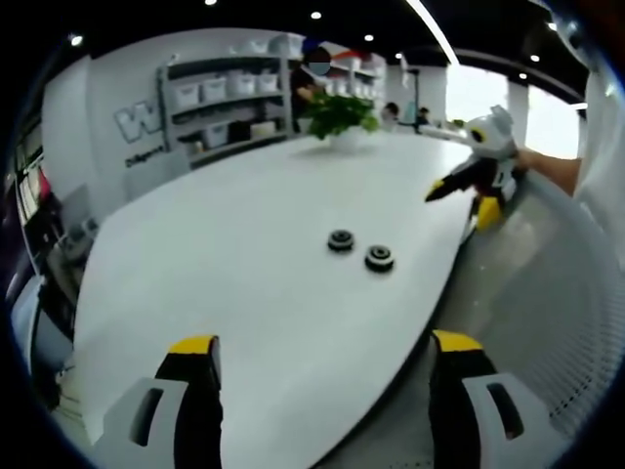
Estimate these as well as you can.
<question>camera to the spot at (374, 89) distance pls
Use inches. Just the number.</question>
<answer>135.5</answer>
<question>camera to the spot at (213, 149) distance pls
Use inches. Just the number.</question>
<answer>74.2</answer>
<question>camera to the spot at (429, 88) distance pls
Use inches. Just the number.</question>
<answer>139.0</answer>
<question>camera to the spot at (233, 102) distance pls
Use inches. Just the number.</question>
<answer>82.6</answer>
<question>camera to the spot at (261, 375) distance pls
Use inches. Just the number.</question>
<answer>6.7</answer>
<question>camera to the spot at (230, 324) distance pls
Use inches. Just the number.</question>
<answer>8.6</answer>
